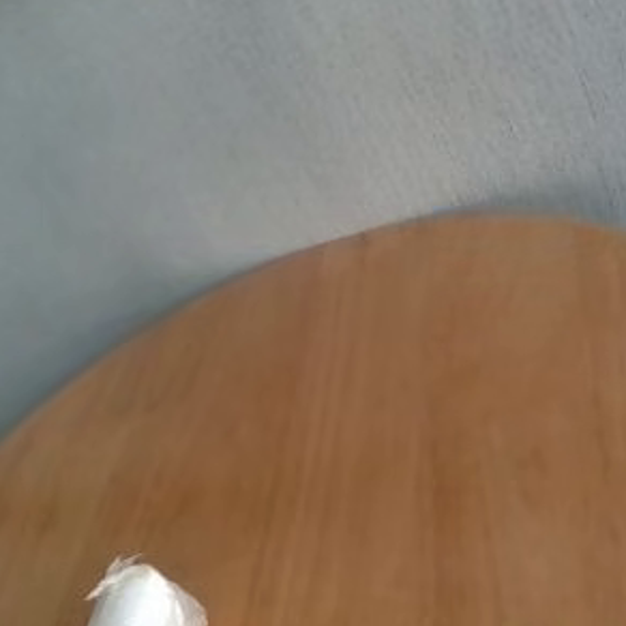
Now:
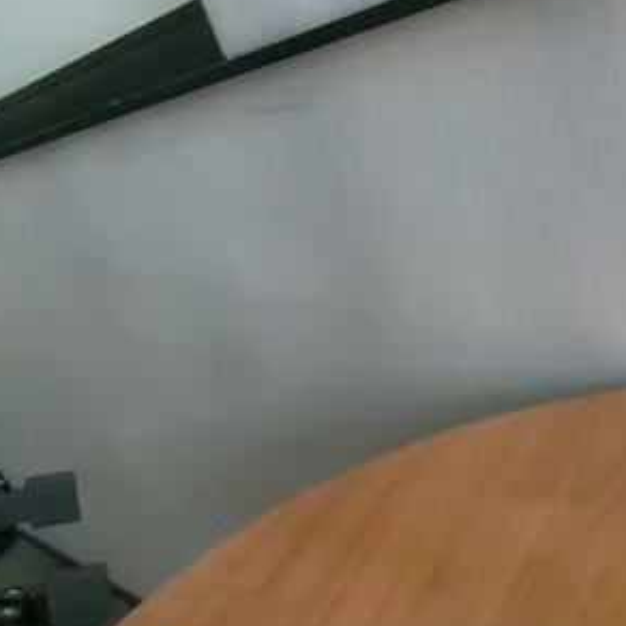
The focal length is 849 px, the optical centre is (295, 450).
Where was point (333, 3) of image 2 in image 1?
out of view
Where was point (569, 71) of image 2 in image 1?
[13, 50]
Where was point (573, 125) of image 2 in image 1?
[41, 95]
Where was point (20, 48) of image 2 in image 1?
out of view
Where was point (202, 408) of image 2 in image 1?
out of view
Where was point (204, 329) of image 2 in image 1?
out of view
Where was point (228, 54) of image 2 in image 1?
out of view
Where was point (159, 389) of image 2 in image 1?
out of view
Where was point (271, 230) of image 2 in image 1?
out of view
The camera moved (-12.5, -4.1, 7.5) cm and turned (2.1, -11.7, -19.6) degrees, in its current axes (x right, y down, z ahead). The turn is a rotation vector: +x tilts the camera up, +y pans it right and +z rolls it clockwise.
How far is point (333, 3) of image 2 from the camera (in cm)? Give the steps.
Same point in image 1: out of view, so can't triangulate
Estimated depth ≈ 50.1 cm
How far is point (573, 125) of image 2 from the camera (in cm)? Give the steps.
Same point in image 1: (41, 95)
Lens distortion: small
With the camera's turn undone = (41, 95) rotated by (-2.1, 11.7, 19.6) degrees = (342, 106)
Shift in x = 342 - 573 = -231 px
Pixels from centre = 342 - 295 = 47 px
Depth = (focal length × move right - pixels from centre × move ahead) / shift = (849 × (-12.5) - 47 × 7.5) / (-231) = (-10612.5 - 352.5) / (-231) = -10965 / (-231) = 47.5 cm
